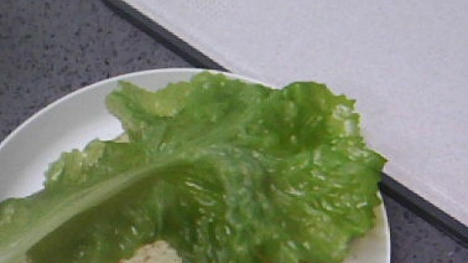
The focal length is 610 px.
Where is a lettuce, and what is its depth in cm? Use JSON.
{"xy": [255, 178], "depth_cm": 24.4}
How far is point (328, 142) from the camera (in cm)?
28.3
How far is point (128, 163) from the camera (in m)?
0.255
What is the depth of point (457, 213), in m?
0.297
